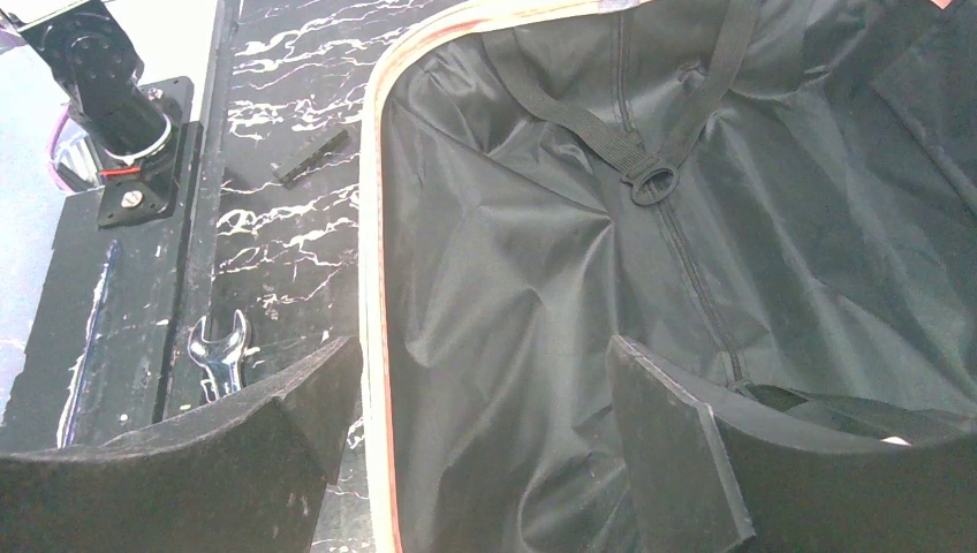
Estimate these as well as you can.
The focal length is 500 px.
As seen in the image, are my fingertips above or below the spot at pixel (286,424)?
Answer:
In the image, the fingertips are above the spot at pixel (286,424).
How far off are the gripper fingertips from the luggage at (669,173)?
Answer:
Around 29.9 cm, I'd say.
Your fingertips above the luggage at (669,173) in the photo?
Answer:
No.
